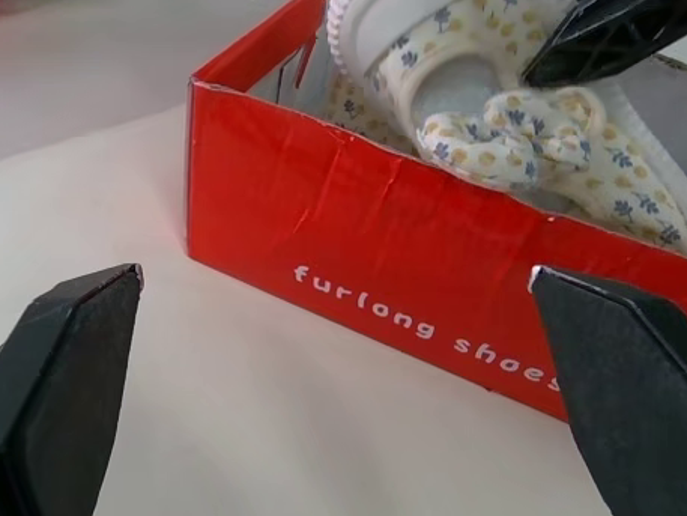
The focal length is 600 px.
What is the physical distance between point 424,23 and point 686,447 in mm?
155

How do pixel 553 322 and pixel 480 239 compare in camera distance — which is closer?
pixel 553 322

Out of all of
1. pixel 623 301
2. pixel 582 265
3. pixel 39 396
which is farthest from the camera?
pixel 582 265

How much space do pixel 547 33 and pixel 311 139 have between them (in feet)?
0.271

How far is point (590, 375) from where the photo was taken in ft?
0.290

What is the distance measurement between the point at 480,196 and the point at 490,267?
0.026m

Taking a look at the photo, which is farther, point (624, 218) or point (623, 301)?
point (624, 218)

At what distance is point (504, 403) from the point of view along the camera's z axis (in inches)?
8.86

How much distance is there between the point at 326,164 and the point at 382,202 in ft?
0.069

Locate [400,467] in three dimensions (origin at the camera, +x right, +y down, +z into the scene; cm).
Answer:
(1.8, 6.9, 19.6)

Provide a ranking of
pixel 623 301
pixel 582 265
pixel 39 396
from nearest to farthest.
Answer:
pixel 39 396
pixel 623 301
pixel 582 265

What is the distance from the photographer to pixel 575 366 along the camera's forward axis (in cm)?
9.3

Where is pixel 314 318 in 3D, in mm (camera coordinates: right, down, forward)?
(-12, 24, 234)

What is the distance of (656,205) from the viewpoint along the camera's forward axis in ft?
0.663

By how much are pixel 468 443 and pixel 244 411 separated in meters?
0.078

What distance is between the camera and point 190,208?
22.2cm

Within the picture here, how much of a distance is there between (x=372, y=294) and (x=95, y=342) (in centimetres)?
14.7

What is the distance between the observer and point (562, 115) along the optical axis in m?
0.193

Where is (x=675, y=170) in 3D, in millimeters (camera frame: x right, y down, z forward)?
(112, -29, 208)

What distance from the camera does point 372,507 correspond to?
7.25 inches

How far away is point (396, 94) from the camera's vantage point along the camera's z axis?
199 mm

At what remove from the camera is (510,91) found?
0.194m

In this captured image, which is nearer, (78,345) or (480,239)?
(78,345)
